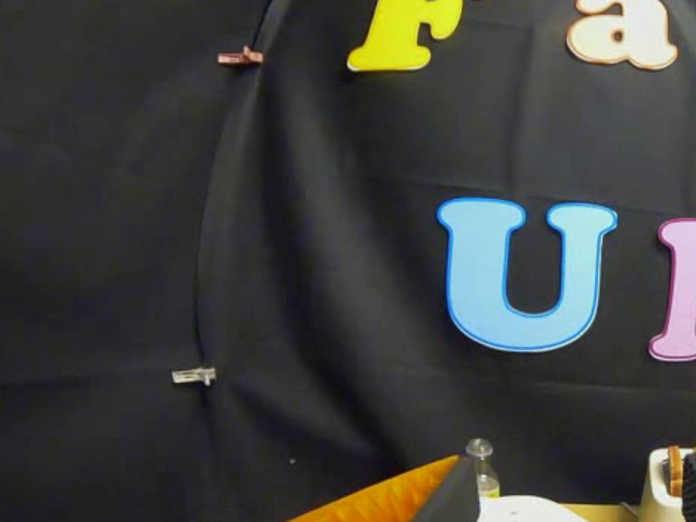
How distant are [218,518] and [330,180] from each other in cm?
90.5

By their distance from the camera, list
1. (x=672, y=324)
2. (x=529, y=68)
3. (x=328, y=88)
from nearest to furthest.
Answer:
(x=672, y=324)
(x=529, y=68)
(x=328, y=88)

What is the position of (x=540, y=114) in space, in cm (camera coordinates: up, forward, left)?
(32.5, 82.0, -35.3)

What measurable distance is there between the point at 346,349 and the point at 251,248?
315mm

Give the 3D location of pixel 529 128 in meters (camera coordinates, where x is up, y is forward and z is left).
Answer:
(0.293, 0.829, -0.332)

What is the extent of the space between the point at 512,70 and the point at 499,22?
138 mm

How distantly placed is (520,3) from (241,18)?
0.649 metres

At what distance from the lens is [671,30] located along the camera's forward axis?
704mm

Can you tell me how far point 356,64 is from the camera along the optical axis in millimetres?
965

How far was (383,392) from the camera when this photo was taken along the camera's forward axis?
3.056ft

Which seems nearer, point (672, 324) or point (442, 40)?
point (672, 324)

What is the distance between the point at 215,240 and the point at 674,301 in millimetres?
948

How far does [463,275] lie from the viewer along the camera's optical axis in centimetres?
87.0

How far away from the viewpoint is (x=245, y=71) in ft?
3.433

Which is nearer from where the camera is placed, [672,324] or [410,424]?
[672,324]

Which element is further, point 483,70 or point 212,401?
point 212,401

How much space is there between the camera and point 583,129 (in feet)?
2.584

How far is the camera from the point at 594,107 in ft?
2.557

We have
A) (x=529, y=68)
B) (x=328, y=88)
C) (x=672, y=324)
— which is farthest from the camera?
(x=328, y=88)

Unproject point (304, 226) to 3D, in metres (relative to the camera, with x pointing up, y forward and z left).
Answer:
(0.079, 0.992, 0.092)

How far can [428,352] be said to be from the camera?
0.898 meters

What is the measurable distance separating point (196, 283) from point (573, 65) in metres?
0.935

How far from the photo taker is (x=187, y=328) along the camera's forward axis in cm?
98.5
